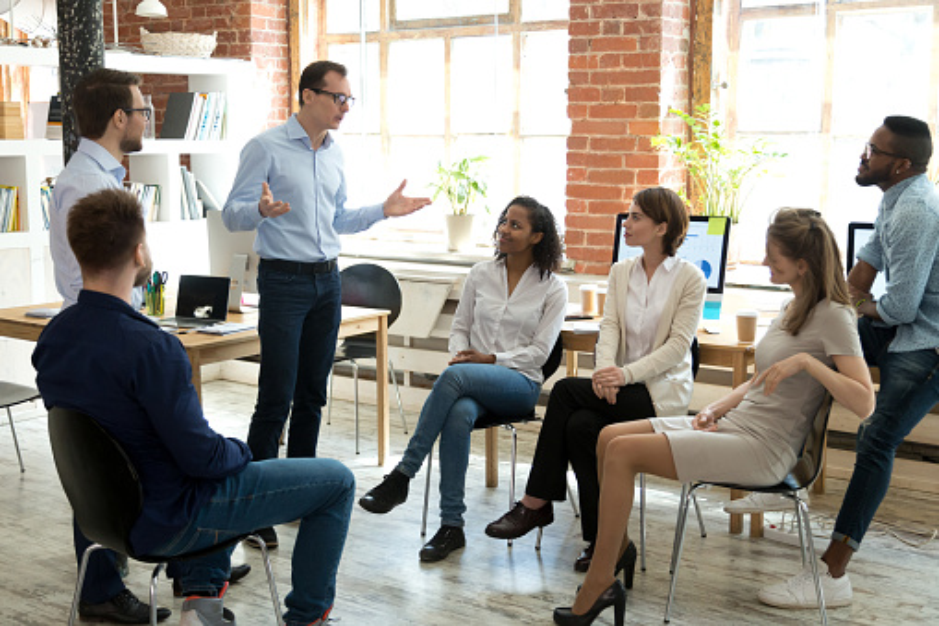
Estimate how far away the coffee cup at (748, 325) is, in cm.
395.0
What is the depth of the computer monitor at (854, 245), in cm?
421.9
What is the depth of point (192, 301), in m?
4.262
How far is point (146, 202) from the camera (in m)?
6.047
